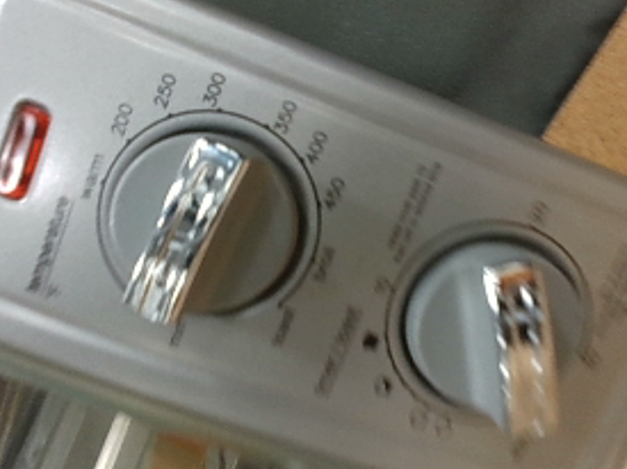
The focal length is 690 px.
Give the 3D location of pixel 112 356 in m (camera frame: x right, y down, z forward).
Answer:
(-0.041, 0.025, 0.145)

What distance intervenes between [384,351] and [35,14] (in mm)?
94

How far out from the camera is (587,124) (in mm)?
354

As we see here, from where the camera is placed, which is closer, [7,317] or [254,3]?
[7,317]

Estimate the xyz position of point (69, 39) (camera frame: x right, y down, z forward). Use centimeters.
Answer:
(-4.6, -3.7, 13.4)

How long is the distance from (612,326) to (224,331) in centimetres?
8.2

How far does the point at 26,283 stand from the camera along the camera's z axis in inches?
5.61

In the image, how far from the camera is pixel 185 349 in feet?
0.47

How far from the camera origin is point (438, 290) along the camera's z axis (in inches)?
5.43

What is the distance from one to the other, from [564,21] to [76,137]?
0.32 metres

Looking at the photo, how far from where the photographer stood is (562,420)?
15.0cm

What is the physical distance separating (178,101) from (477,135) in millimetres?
58

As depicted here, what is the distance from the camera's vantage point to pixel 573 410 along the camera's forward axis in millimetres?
150

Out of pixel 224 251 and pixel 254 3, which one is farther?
pixel 254 3

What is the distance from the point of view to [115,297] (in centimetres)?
14.2

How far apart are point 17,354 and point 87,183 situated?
0.130 feet

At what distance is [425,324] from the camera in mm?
139

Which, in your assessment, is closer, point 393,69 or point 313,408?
point 313,408

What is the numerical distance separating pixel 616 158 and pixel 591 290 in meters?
0.20

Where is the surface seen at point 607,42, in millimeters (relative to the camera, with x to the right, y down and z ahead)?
(154, -101, 363)

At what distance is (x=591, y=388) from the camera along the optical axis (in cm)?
14.9
